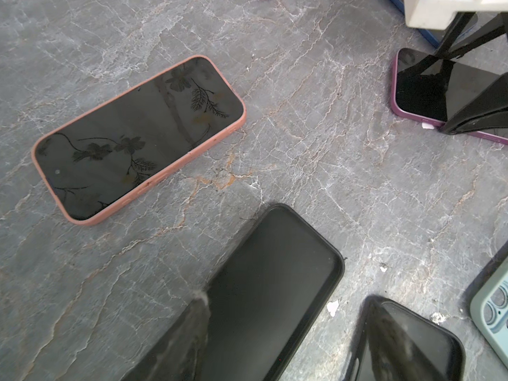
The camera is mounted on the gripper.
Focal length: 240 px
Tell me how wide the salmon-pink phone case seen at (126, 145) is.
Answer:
0.076 metres.
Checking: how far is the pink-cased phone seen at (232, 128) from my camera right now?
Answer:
0.197 metres.
